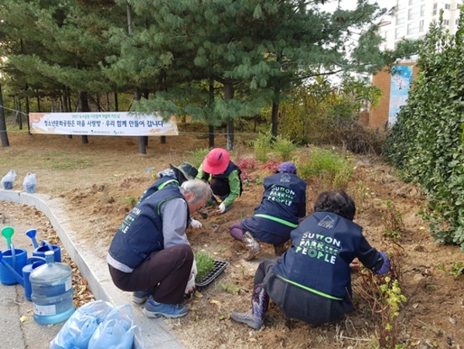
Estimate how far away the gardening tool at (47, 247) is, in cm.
341.0
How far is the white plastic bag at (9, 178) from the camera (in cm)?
695.3
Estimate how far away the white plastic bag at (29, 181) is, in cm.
660.9
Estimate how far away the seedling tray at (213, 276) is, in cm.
300.0
